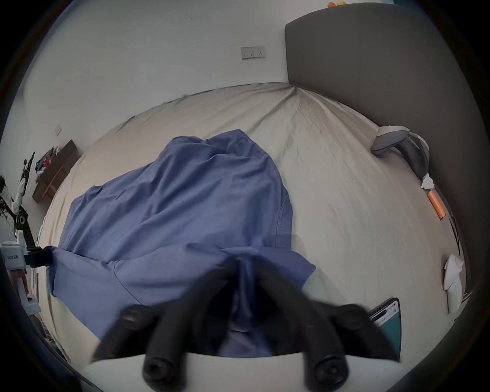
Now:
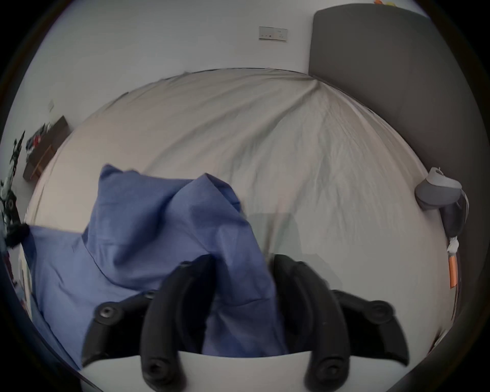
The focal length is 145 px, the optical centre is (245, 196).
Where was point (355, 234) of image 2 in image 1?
[310, 166]
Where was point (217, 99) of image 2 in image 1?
[221, 114]
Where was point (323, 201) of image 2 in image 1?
[288, 154]
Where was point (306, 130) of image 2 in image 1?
[279, 124]
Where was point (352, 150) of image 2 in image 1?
[311, 130]
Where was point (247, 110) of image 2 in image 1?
[242, 118]
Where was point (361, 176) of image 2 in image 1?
[315, 141]
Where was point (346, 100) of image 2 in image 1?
[315, 99]
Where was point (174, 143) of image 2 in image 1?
hidden
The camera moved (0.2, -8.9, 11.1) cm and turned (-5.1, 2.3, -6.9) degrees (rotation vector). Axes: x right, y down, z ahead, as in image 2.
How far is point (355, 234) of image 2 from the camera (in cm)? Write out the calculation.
Same point in image 1: (310, 166)
Lens distortion: too large to triangulate
Depth ~ 10.3 cm
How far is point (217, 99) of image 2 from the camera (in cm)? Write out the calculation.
Same point in image 1: (221, 114)
Lens distortion: too large to triangulate
Depth ~ 24.0 cm
